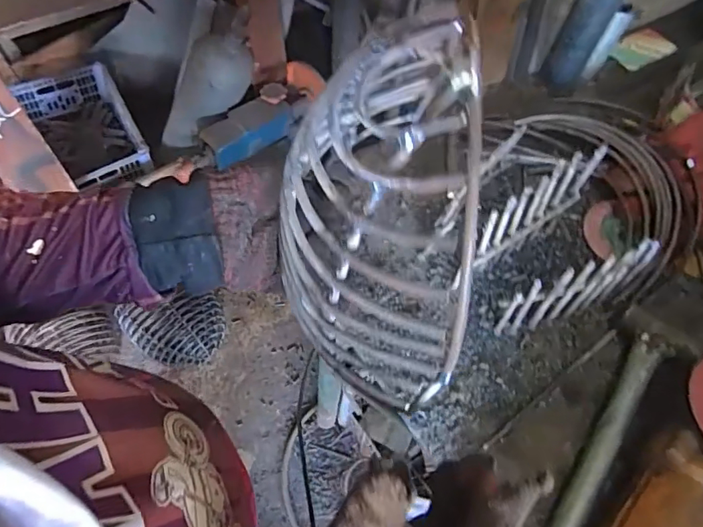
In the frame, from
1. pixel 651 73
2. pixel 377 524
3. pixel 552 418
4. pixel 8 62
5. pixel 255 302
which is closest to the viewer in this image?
pixel 377 524

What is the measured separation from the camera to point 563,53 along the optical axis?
0.634m

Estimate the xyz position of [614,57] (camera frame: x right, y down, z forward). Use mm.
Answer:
(360, -282, 715)

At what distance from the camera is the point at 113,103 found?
1.622 metres

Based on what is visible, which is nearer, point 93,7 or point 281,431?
point 93,7

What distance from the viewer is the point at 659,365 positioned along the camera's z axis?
1.556ft

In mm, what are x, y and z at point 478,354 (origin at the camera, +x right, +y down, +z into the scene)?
(121, 87, 492)

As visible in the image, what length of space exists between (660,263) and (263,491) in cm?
102.1

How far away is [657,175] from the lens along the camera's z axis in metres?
0.553

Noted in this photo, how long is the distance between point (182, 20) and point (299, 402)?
128.7 cm

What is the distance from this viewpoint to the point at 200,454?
1.107 feet

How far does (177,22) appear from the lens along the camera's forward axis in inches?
65.21

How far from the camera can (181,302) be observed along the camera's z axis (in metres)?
1.308

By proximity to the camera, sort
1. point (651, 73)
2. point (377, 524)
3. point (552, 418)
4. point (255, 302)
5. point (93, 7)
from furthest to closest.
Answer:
point (255, 302), point (93, 7), point (651, 73), point (552, 418), point (377, 524)

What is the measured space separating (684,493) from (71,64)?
6.552 feet

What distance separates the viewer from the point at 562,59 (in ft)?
2.115

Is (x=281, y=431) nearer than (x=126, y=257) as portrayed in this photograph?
No

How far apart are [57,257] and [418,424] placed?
31.6 cm

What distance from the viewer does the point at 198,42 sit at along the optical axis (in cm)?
119.6

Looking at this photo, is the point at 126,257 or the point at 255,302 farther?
the point at 255,302

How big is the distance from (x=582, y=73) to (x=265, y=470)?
1081 millimetres

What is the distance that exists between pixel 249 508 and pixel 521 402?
0.257 m

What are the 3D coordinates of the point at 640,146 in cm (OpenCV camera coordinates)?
(31.8, -12.9, 57.7)
